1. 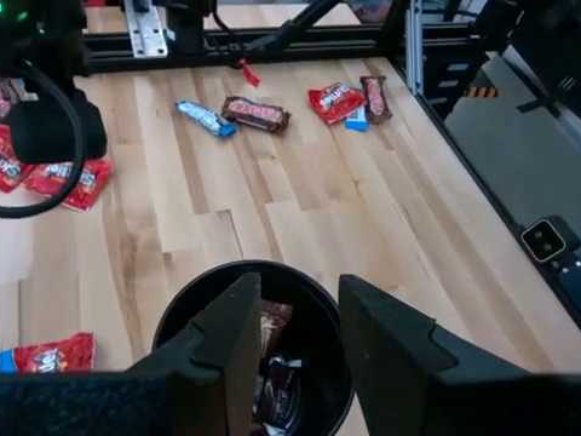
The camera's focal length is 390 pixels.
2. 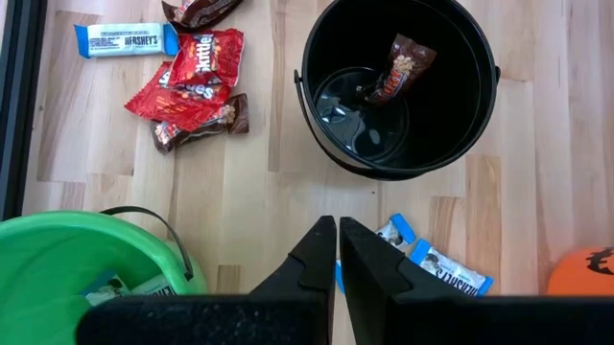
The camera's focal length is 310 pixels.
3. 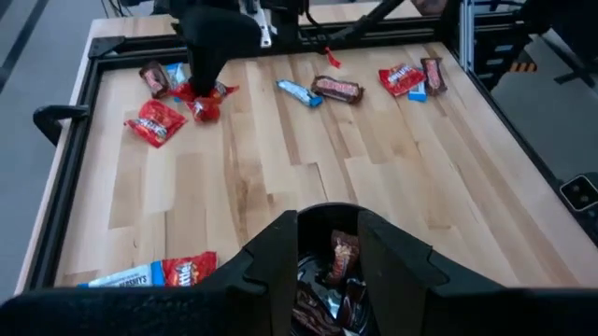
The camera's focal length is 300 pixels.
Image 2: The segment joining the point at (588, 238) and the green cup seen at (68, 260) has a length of 52.7cm.
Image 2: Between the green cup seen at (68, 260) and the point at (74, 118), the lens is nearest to the green cup seen at (68, 260).
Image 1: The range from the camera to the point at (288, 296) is 33.8cm.
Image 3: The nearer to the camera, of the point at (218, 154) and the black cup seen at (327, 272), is the black cup seen at (327, 272).
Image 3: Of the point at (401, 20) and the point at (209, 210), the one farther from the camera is the point at (401, 20).
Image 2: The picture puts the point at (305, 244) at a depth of 8.1cm.
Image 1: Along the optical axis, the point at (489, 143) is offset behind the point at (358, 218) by 154.0cm.
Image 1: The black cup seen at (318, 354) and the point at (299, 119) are 36.5cm apart.
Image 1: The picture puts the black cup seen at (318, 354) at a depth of 34.7cm.
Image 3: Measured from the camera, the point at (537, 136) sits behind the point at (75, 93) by 117.0cm.
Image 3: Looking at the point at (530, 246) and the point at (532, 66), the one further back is the point at (532, 66).
